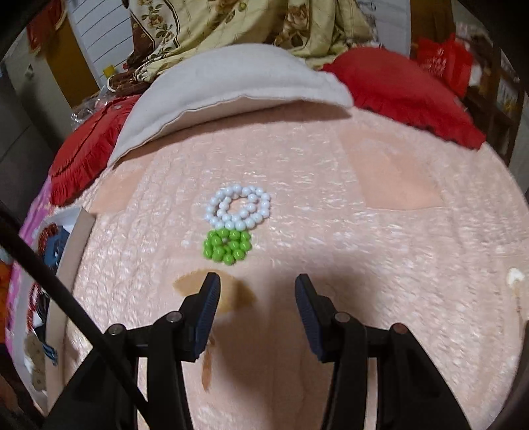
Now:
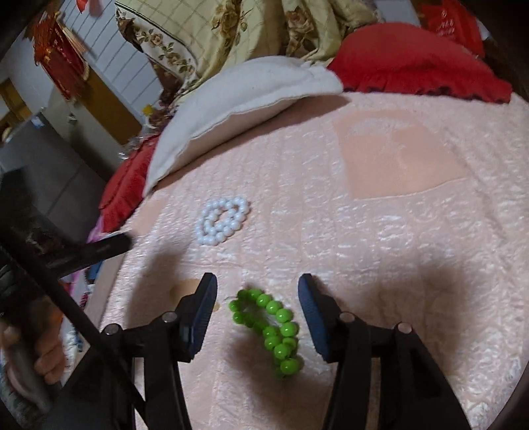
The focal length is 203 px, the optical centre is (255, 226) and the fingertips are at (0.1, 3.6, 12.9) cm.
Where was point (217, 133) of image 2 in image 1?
[215, 110]
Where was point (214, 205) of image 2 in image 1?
[228, 189]
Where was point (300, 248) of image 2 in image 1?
[329, 243]
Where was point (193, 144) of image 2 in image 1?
[186, 116]
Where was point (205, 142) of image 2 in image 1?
[198, 116]
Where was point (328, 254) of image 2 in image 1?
[354, 249]
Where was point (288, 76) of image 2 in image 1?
[307, 77]
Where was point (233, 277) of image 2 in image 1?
[268, 268]
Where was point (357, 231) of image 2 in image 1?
[373, 233]
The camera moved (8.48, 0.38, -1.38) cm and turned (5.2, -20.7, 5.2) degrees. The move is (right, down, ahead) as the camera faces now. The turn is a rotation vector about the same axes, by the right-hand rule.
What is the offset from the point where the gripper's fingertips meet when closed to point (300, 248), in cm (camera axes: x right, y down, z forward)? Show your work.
Match in image 1: (329, 243)
Lens distortion: small
Without the rotation = (329, 243) rotated by (-5.2, 20.7, -5.2) degrees = (434, 256)
Shift in x = 434 - 300 = 134 px
Pixels from centre = 434 - 255 = 179 px
Depth = (focal length * move right - pixels from centre * move ahead) / shift = (203 * 8.48 - 179 * (-1.38)) / 134 = (1721.44 - (-247.02)) / 134 = 1968.46 / 134 = 14.7 cm
Right of the camera = (x - centre x) * depth / focal length = (300 - 255) * 14.7 / 203 = 3.3 cm
Down from the camera = (y - centre y) * depth / focal length = (248 - 226) * 14.7 / 203 = 1.6 cm
Offset = (right, down, depth) - fingertips = (3.3, 1.6, 14.7) - (0.1, 3.6, 12.9) = (3.2, -2.0, 1.8) cm
Between the fingers? no
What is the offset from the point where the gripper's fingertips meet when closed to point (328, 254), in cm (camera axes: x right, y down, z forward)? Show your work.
Match in image 1: (354, 249)
Lens distortion: too large to triangulate
Depth by eye: about 12.6 cm
Right of the camera: about 4.8 cm
Down from the camera: about 1.9 cm
Offset = (right, down, depth) - fingertips = (4.8, 1.9, 12.6) - (0.1, 3.6, 12.9) = (4.7, -1.7, -0.3) cm
Between the fingers? no
